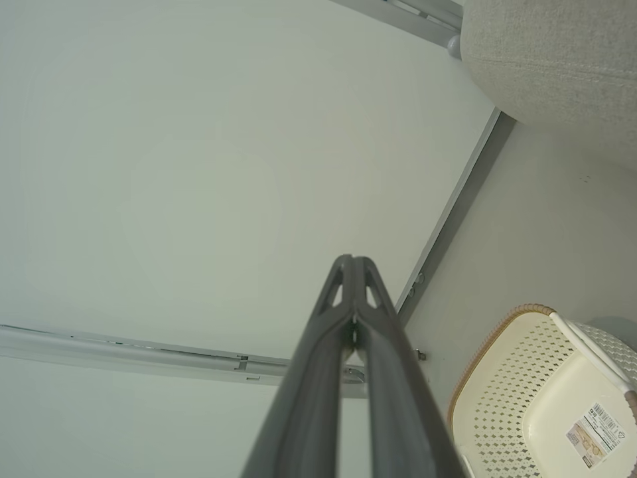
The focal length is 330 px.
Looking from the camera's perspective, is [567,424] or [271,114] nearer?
[567,424]

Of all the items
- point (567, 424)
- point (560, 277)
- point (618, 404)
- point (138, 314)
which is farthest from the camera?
point (138, 314)

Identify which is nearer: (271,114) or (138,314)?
(271,114)

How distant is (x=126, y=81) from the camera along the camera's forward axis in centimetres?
64.8

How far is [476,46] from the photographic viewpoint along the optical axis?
0.359 m

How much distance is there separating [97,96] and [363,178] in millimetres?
569

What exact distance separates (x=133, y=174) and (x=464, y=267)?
81.3 cm

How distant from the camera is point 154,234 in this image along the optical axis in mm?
823

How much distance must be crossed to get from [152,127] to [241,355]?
26.92 inches

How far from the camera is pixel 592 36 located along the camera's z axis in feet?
0.630

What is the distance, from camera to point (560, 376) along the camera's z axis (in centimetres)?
47.3

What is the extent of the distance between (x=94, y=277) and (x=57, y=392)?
27.6cm

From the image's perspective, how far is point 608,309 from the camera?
0.444m

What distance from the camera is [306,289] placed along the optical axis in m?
0.924

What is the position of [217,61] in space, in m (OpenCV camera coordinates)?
(-0.193, -0.343, 0.635)

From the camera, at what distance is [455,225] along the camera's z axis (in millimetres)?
891

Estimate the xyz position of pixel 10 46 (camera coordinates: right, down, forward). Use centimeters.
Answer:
(-57.1, -35.6, 60.7)
